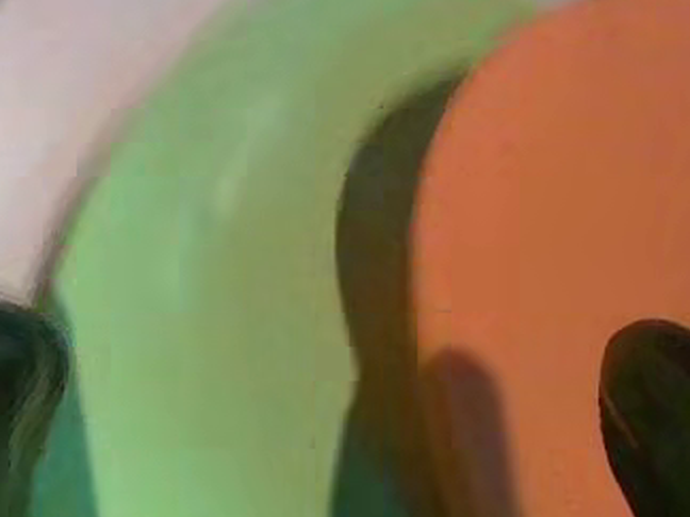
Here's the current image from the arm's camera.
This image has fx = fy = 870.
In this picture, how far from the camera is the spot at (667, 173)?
Around 15.7 cm.
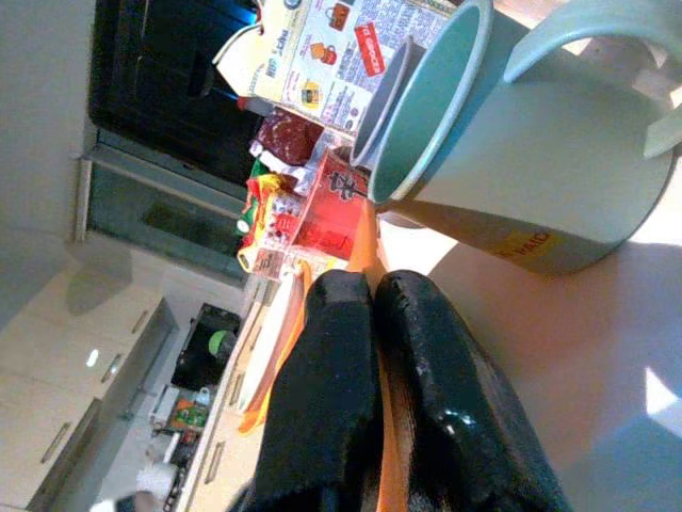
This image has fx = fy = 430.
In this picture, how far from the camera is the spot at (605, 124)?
Around 13.4 cm.
